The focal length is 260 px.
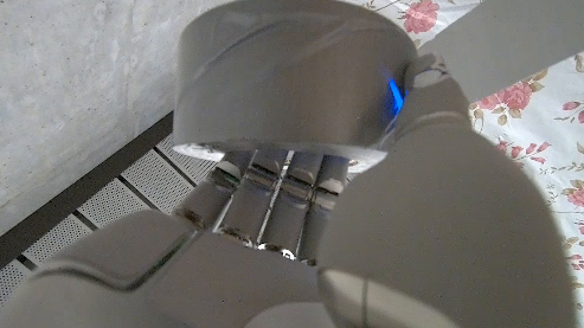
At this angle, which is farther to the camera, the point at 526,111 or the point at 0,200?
the point at 0,200

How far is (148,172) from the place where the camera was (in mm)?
1185

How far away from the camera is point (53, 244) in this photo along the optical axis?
2.994ft

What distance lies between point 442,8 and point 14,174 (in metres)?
1.121

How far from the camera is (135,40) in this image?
76.7 centimetres

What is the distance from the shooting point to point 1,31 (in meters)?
0.463

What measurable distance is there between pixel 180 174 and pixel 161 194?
127 millimetres

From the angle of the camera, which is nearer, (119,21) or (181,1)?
(119,21)

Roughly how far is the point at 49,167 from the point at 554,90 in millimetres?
1316

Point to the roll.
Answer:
(294, 78)

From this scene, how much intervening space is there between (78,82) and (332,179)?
2.716 feet

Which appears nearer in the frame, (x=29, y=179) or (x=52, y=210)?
(x=29, y=179)

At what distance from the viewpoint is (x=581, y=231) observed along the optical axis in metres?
0.617

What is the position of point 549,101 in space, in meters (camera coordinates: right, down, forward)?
(0.499, -0.110, 0.535)

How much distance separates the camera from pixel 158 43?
0.865 meters

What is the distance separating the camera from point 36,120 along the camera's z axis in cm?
65.4

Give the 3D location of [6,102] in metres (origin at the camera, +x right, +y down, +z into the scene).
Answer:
(-0.602, -0.118, 0.555)

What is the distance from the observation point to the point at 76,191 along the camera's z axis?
3.343 feet
